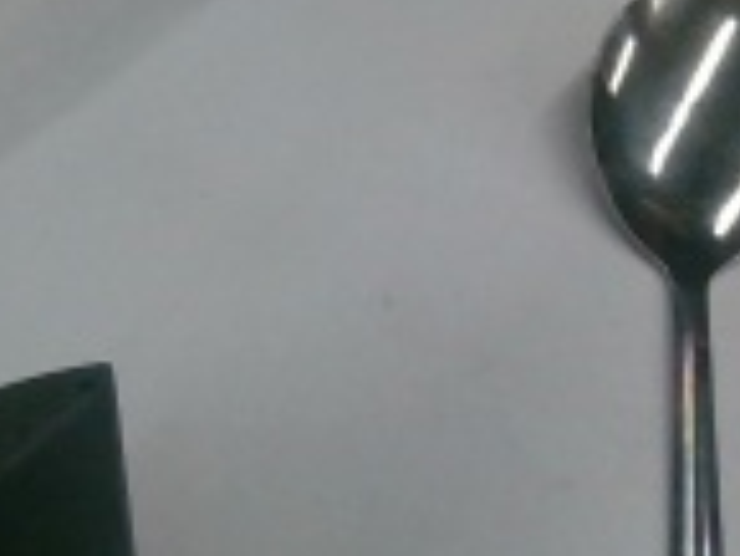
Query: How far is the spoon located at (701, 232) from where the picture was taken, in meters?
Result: Roughly 0.17 m.
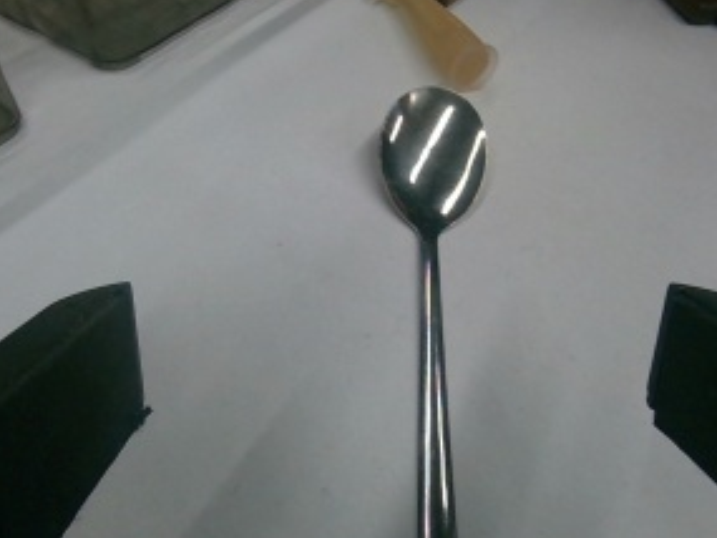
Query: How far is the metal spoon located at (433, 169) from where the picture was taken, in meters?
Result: Roughly 0.18 m.
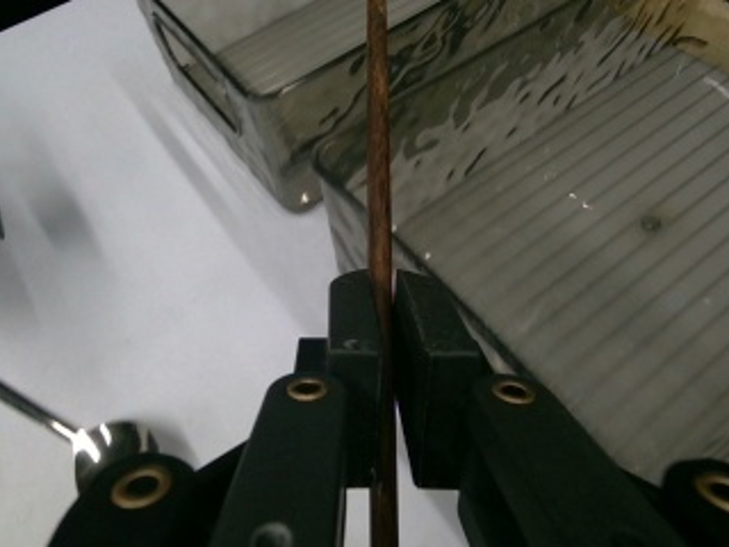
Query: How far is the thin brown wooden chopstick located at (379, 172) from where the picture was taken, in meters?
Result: Roughly 0.12 m.
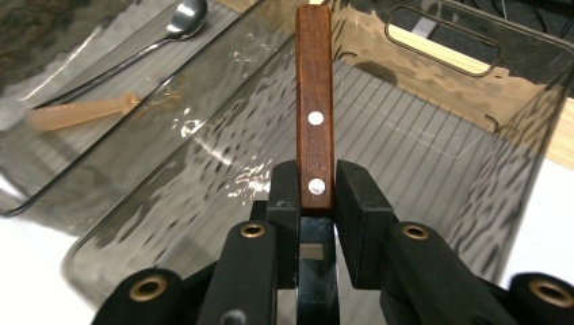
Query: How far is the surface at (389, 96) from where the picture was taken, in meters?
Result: Roughly 0.25 m.
